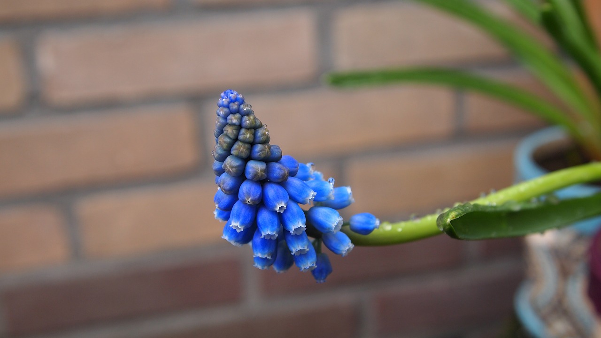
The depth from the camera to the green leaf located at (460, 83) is 15 inches.
